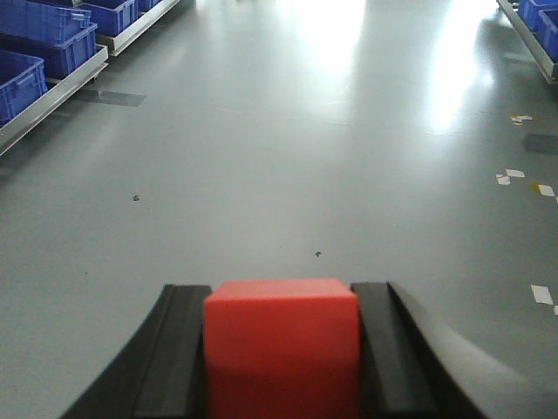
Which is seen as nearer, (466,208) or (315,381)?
(315,381)

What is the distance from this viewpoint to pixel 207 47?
2.94 metres

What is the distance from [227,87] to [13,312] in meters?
1.60

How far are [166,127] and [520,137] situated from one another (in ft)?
5.56

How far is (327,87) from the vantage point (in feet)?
8.15

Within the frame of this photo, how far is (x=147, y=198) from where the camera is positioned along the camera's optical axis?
1.70 meters

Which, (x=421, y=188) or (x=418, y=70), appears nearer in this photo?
(x=421, y=188)

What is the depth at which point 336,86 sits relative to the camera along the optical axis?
2487mm

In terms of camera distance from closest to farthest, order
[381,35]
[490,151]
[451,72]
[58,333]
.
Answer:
[58,333] → [490,151] → [451,72] → [381,35]

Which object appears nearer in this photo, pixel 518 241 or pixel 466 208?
pixel 518 241

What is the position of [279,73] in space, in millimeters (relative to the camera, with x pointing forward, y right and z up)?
(2627, -5, 735)

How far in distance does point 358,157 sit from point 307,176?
0.912ft

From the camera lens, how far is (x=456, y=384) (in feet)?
0.24

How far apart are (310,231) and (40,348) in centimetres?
89.9

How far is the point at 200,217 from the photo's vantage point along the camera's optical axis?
160.9cm

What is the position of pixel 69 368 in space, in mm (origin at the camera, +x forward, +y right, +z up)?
(1144, -556, -459)

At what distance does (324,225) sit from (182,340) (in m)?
1.50

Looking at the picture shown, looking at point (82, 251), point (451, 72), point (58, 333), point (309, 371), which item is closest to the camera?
point (309, 371)

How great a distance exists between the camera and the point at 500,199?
5.612 ft

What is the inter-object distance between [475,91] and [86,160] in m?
2.06

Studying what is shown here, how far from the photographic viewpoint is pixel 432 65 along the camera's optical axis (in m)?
2.73

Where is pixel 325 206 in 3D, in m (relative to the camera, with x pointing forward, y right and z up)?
(1.670, 0.176, -0.046)

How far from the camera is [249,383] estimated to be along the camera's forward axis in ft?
0.31
